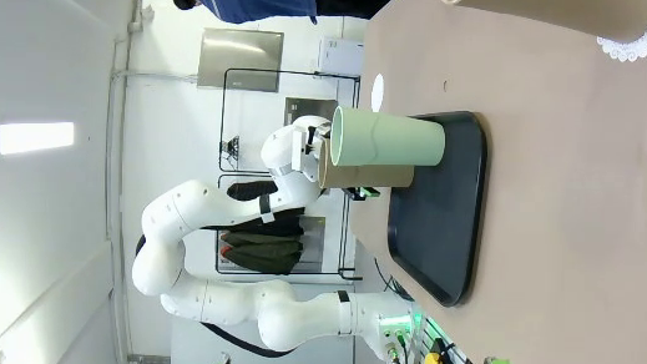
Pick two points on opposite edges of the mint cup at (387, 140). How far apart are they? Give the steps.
Actual size ≈ 7.1 cm
Endpoints: (384, 164), (391, 114)
Size in pixels = √((391 − 384)² + (164 − 114)²) = 50 px
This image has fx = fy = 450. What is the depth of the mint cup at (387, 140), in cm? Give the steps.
Depth = focal length × actual size ÷ size in pixels = 450 × 7.1 ÷ 50 = 63.9 cm
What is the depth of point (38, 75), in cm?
209.8
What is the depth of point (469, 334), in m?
0.558
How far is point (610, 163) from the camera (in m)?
0.323
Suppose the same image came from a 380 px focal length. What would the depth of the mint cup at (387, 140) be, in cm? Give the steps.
Depth = focal length × actual size ÷ size in pixels = 380 × 7.1 ÷ 50 = 54.0 cm
